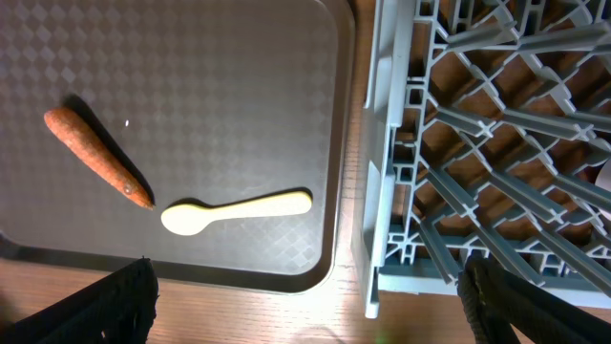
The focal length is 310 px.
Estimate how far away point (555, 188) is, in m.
0.27
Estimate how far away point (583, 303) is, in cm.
27.7
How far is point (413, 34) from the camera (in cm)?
24.5
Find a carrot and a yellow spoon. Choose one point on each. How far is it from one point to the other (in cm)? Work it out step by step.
Carrot: at (67, 124), depth ≈ 28.2 cm
Yellow spoon: at (185, 218), depth ≈ 32.0 cm
Gap in the image plane ≈ 13.2 cm
Depth gap = 32.0 - 28.2 = 3.8 cm
Distance = sqrt(gap in the image plane^2 + depth gap^2) = sqrt(13.2^2 + 3.8^2) = 13.7 cm
